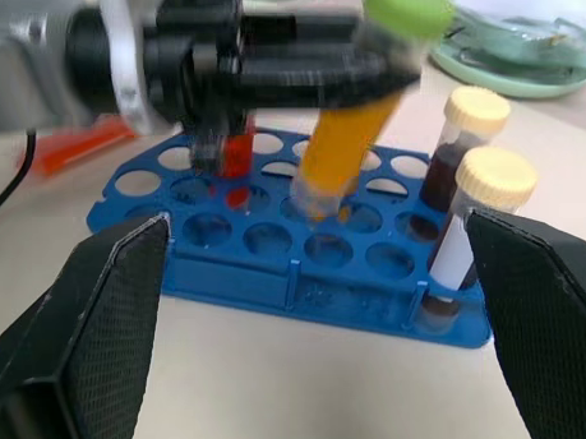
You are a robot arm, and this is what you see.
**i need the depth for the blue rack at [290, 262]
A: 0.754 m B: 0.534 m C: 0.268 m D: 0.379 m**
C: 0.268 m

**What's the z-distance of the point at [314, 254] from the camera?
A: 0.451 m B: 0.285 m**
B: 0.285 m

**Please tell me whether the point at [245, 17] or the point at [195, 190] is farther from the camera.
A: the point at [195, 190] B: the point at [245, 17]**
A: the point at [195, 190]

